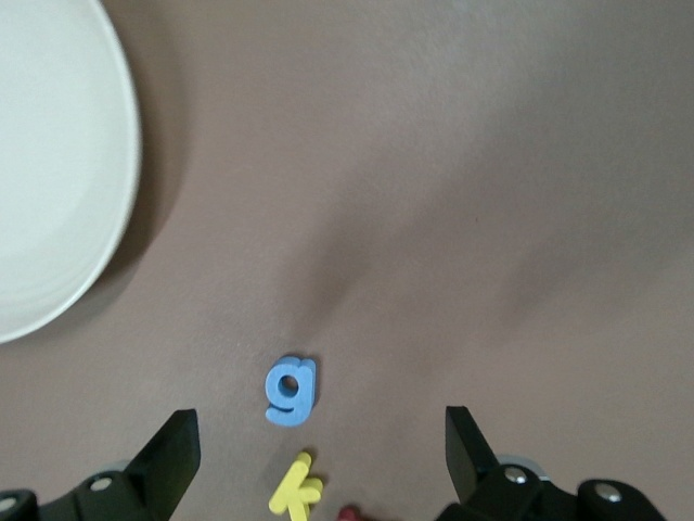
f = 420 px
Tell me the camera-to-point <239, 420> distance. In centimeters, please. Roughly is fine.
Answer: The camera is 22 cm from point <239, 420>.
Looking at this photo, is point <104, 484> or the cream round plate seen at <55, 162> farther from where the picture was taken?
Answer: The cream round plate seen at <55, 162>, by depth.
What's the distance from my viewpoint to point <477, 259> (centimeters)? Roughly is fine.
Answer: The camera is 19 cm from point <477, 259>.
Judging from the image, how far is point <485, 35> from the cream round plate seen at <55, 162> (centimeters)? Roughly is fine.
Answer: approx 21 cm
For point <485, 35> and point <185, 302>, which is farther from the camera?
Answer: Farther: point <185, 302>
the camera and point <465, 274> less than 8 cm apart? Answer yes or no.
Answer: No.
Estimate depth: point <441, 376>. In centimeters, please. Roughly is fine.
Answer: 20 cm from the camera.
